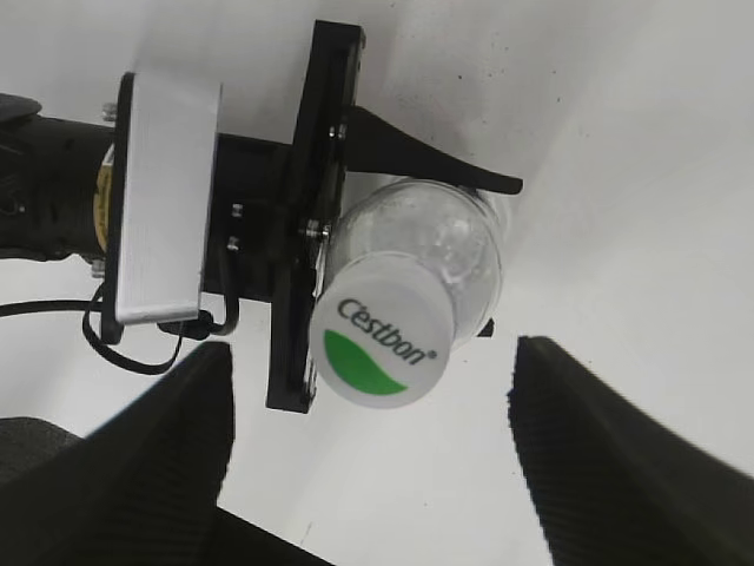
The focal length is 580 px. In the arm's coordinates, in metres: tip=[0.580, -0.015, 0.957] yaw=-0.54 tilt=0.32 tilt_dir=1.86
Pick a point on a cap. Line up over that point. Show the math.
Cap: pixel (379, 344)
Spot straight below the gripper: (378, 373)
Error right in the image ≈ 0.000 m
Error up in the image ≈ 0.007 m
Image right, in the arm's axes = (cos(yaw), sin(yaw)) = (cos(-0.54), sin(-0.54)) = (0.858, -0.514)
Image up, in the arm's axes = (-sin(yaw), cos(yaw)) = (0.514, 0.858)
Move = error right × image right + error up × image up = 0.000 × (0.858, -0.514) + 0.007 × (0.514, 0.858) = (0.004, 0.006) m
Target = tip + move = (0.580, -0.015) + (0.004, 0.006) = (0.584, -0.009) m
Length of the move = √(0.004² + 0.006²) = 0.007 m
Lined up before the move (within 0.02 m)? 0.007 < 0.02, so yes
